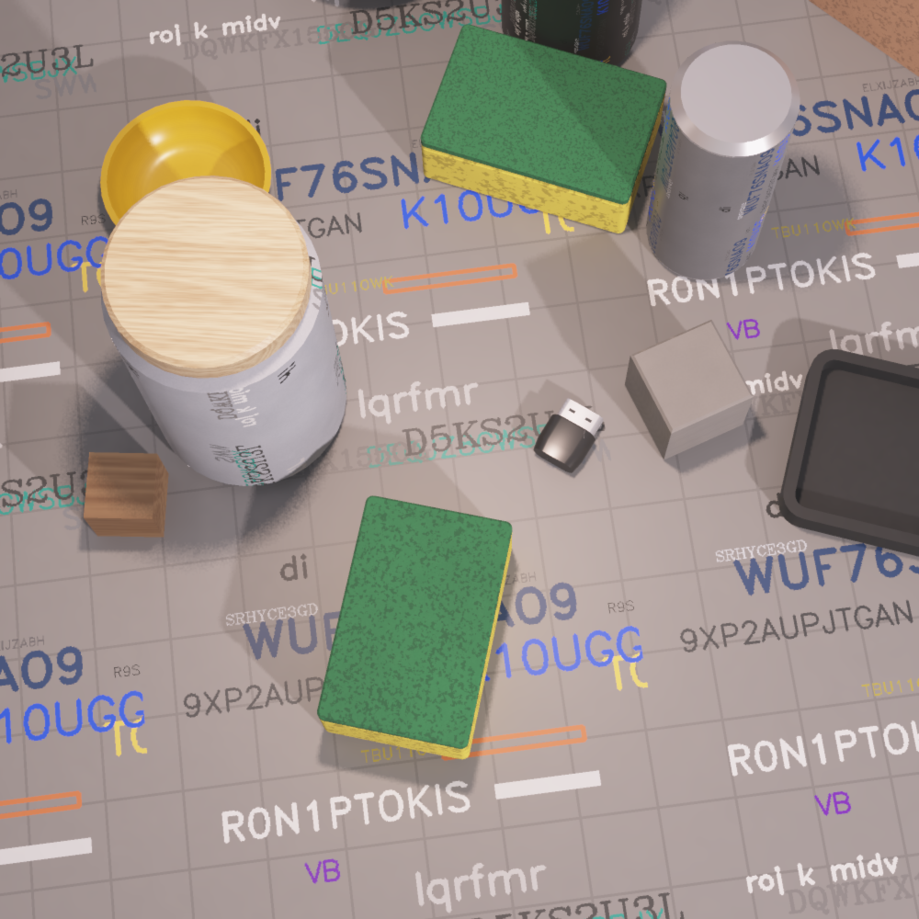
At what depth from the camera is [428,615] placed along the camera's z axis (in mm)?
787

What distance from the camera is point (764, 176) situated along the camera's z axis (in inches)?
30.43

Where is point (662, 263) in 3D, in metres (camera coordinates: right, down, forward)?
(0.095, -0.092, 0.869)

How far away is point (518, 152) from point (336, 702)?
26.7cm

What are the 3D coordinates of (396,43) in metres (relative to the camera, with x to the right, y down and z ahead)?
(-0.031, -0.205, 0.912)

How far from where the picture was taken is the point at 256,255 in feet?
2.343

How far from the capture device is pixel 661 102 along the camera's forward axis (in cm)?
85.8

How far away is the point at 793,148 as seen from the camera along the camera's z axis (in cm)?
89.0

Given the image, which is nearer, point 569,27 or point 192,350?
point 192,350

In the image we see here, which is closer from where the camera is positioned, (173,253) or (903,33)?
(173,253)

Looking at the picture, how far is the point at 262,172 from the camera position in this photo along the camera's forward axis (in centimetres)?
87.3

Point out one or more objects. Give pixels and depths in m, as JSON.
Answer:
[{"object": "can", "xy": [720, 157], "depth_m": 0.749}, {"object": "cube", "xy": [126, 494], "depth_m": 0.812}]

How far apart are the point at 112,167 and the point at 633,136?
0.806 ft

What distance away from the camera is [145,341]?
2.311 ft

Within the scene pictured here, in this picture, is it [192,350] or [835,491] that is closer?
[192,350]

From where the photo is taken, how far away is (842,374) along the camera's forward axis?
851 millimetres

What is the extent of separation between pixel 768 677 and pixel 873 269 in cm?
20.3

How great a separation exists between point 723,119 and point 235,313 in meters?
0.213
